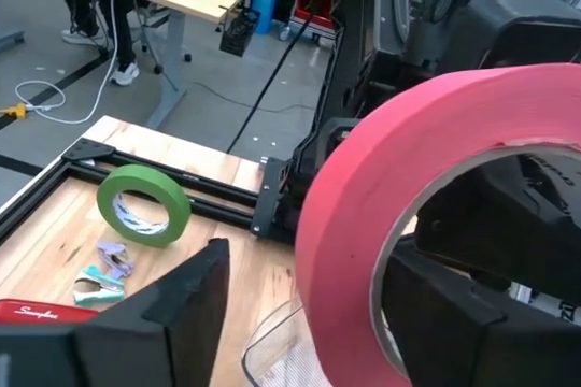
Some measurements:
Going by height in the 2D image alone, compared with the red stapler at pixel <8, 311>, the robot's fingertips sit higher.
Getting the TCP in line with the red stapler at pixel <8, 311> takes 26.1 cm left and 15.7 cm down.
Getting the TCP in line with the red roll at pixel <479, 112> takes 4.0 cm right and 4.6 cm up.
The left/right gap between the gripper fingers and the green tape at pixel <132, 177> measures 18.3 cm left.
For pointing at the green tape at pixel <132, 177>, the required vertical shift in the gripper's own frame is down.
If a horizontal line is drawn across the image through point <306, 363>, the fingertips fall above it.
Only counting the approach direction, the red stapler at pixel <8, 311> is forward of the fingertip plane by 17.1 cm.
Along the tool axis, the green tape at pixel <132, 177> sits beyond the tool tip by 31.1 cm.
